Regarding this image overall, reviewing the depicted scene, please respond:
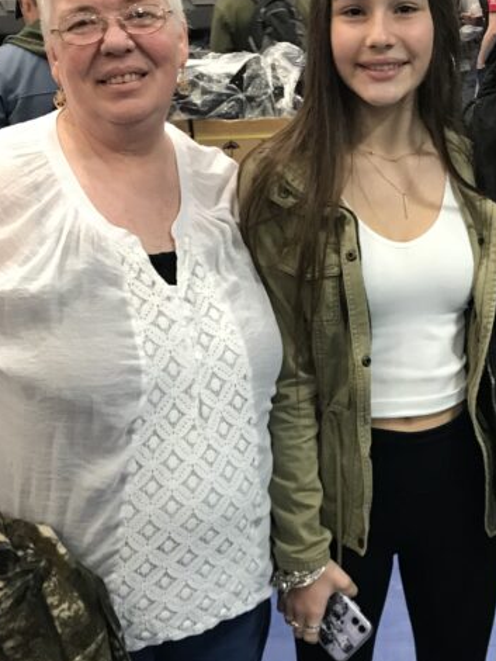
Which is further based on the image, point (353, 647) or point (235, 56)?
point (235, 56)

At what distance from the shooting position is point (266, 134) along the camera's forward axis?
499cm

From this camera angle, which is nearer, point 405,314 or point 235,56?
point 405,314

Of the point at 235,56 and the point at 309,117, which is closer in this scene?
the point at 309,117

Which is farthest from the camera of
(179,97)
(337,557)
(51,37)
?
(179,97)

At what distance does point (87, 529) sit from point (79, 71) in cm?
61

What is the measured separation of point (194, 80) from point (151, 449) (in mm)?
3991

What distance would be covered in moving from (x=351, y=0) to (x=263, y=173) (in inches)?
11.2

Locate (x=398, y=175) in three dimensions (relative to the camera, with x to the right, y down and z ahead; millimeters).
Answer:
(237, -243, 1628)

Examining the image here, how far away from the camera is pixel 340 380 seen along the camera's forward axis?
62.3 inches

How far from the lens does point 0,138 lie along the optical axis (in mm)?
1452

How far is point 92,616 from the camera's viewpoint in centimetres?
137

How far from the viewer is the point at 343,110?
5.30 ft

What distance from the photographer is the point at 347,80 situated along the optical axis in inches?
62.1

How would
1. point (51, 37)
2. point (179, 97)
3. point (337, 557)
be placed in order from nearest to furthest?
point (51, 37)
point (337, 557)
point (179, 97)

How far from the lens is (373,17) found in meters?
1.54

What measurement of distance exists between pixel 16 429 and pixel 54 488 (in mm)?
94

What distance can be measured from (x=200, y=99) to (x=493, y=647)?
3.10m

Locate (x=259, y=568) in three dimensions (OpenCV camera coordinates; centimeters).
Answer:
(2, 36, 155)

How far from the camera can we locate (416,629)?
70.1 inches

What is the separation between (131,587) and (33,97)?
230 centimetres

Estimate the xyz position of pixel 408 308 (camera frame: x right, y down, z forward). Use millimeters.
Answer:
(244, -33, 1568)

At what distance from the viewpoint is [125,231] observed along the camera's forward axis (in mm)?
1411
